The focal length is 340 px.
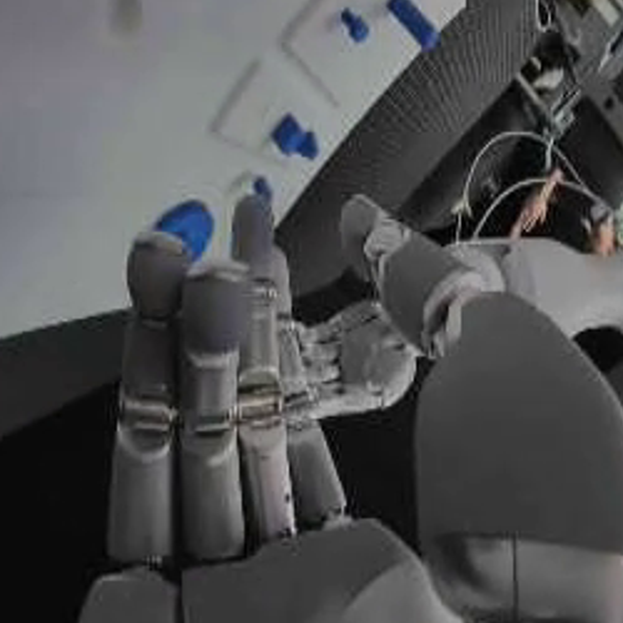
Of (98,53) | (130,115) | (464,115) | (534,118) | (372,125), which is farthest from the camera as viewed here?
(534,118)

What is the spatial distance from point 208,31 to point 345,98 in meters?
0.158

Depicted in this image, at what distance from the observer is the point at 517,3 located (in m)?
0.316

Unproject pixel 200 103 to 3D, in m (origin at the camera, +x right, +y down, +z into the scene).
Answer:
(-0.071, -0.103, 0.189)

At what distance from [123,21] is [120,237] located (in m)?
0.129

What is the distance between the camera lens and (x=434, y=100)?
41.3cm

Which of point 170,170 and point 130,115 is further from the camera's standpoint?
point 170,170

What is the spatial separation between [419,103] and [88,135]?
0.385 m

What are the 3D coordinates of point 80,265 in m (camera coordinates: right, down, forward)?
(-0.163, -0.027, 0.206)

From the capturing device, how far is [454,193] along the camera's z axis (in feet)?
4.445

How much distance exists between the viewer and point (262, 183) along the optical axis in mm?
272

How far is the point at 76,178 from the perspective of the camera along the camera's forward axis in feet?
0.523

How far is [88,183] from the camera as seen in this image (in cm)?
16.9

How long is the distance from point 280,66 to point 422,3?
14.0 cm

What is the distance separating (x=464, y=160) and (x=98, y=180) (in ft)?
4.407

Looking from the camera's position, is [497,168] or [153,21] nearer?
[153,21]

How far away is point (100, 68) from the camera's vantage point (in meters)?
0.128

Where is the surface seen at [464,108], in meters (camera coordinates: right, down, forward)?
(0.260, -0.290, 0.504)

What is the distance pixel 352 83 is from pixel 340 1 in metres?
0.090

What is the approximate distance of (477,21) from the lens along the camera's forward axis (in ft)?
1.001

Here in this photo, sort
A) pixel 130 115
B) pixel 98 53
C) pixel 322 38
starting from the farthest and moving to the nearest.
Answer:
pixel 322 38
pixel 130 115
pixel 98 53

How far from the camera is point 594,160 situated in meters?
0.849

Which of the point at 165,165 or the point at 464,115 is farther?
the point at 464,115
